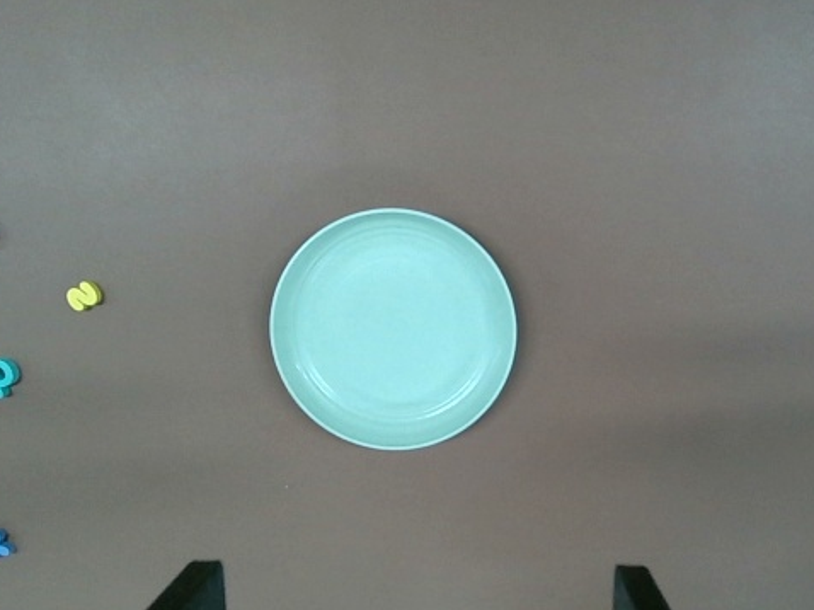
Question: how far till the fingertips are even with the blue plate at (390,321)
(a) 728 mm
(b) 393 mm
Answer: (b)

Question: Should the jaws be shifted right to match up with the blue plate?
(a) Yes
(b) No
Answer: (b)

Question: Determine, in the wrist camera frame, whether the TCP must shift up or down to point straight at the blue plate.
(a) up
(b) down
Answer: (a)

